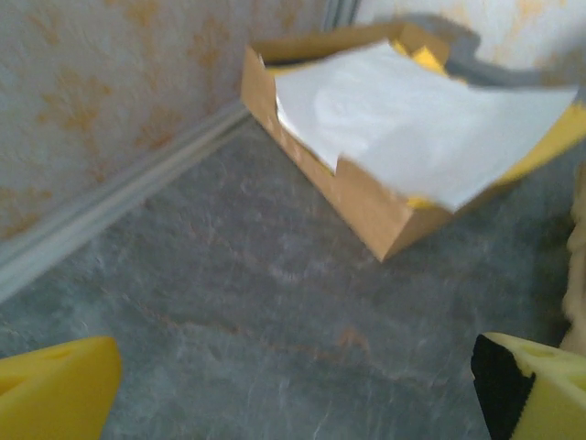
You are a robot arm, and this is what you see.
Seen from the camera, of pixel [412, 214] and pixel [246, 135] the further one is pixel [246, 135].
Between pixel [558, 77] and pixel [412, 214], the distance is 376 mm.
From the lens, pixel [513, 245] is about 285 mm away.
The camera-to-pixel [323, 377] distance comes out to 198 mm.
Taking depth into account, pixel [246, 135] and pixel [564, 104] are 260 mm apart.
